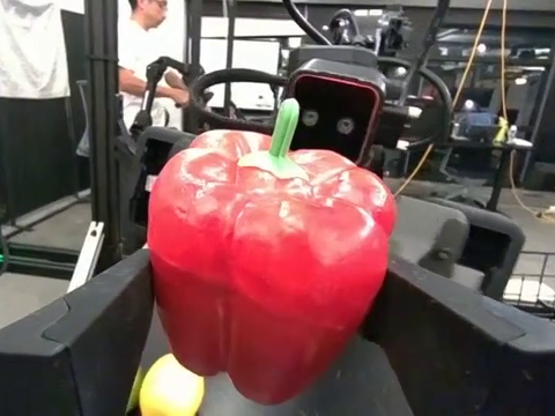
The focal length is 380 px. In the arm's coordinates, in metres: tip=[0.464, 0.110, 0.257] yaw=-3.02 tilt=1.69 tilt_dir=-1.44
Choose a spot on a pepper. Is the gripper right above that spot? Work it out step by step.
Pepper: at (268, 254)
Spot straight below the gripper: (269, 268)
Gap right in the image ≈ -0.004 m
Gap up in the image ≈ -0.027 m, ignoring height (the point only appears above the landing spot because of the viewpoint)
Image right, in the arm's axes = (cos(yaw), sin(yaw)) = (cos(-3.02), sin(-3.02)) = (-0.993, -0.121)
Image up, in the arm's axes = (-sin(yaw), cos(yaw)) = (0.121, -0.993)
Move = gap right × image right + gap up × image up = -0.004 × (-0.993, -0.121) + (-0.027) × (0.121, -0.993) = (0.001, 0.027) m
Target = tip + move = (0.464, 0.110) + (0.001, 0.027) = (0.465, 0.137) m
Distance to move = √(0.001² + 0.027²) = 0.027 m
Lined up (within 0.02 m)? 0.027 ≥ 0.02, so no
